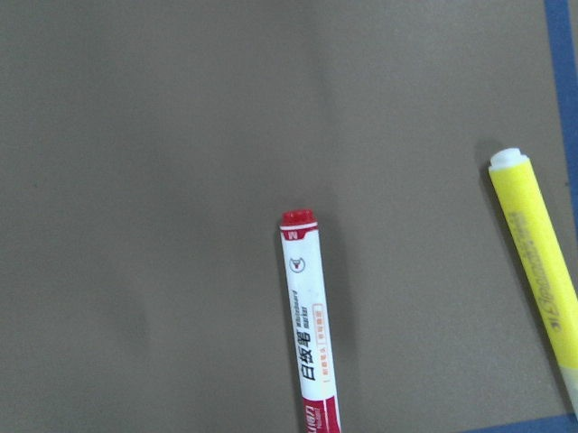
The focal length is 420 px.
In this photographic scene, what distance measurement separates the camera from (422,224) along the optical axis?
18.1cm

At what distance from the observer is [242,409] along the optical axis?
188 mm

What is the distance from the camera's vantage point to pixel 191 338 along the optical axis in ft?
0.610

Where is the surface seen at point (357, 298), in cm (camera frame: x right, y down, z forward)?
(3.0, 3.5, 18.5)

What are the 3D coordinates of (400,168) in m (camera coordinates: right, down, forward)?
(0.048, -0.021, 0.180)

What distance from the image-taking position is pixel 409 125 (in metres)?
0.178

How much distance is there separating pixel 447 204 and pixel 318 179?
0.057 m

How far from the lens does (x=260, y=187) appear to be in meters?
0.181

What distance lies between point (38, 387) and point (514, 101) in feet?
0.796

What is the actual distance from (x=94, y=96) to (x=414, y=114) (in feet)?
0.447

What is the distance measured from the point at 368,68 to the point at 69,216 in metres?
0.143

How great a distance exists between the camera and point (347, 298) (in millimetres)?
185

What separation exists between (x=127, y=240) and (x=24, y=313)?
57mm

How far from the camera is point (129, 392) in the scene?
18.7 cm

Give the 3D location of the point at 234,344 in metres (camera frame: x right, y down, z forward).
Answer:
(-0.024, 0.056, 0.186)

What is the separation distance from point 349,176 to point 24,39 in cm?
14.8

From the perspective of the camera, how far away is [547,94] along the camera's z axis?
17.7 cm

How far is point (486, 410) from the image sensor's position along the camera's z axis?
0.188m
